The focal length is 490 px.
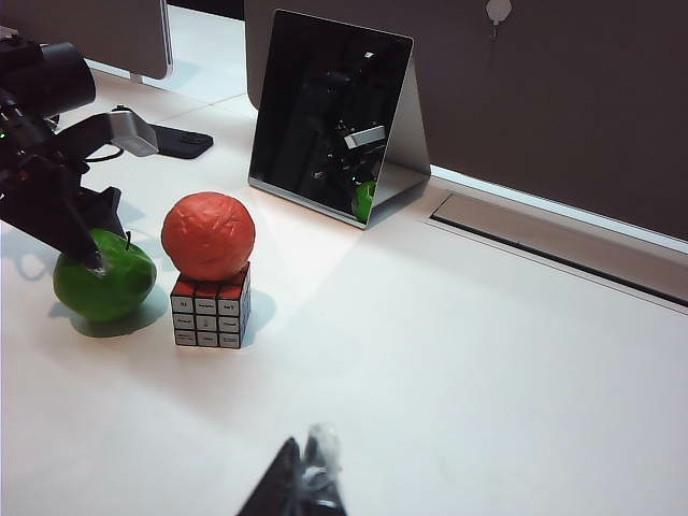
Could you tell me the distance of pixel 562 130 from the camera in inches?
26.16

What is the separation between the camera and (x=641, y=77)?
59.0 centimetres

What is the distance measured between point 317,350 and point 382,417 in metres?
0.09

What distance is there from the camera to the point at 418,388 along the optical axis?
423 mm

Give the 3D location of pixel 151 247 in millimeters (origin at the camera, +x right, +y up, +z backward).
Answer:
(-225, 10, -554)

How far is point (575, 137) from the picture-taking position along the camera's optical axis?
66.0 centimetres

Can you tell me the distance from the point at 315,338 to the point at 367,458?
0.13 meters

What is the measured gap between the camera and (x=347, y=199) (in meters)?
0.64

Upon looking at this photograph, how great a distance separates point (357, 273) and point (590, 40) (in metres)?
0.40

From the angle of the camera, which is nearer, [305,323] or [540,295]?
[305,323]

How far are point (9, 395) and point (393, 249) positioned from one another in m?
0.41

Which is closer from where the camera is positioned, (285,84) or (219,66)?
(285,84)

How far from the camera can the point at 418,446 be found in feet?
1.23

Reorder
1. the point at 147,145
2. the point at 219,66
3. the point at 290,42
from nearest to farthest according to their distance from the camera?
the point at 147,145
the point at 290,42
the point at 219,66

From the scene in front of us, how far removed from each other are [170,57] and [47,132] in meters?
0.62

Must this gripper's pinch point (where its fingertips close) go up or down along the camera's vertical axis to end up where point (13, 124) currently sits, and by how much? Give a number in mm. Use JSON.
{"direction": "up", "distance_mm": 147}

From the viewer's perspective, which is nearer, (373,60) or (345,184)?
(373,60)

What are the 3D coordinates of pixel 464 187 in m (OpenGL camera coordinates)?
(0.181, 0.109, -0.770)

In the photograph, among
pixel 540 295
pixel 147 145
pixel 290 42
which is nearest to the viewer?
pixel 147 145

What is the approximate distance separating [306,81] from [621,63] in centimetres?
38.5

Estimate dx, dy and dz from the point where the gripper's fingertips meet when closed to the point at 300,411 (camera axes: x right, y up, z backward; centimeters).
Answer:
(-3.1, -8.7, -29.6)

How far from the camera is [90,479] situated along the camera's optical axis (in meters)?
0.33

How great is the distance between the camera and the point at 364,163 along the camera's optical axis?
61.4 centimetres

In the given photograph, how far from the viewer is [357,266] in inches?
22.28

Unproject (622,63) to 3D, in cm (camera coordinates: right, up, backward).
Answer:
(32.8, 23.2, -59.1)

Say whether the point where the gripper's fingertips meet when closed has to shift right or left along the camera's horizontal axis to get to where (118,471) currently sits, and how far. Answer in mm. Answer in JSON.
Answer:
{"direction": "left", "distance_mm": 150}

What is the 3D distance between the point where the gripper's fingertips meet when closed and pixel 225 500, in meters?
0.27
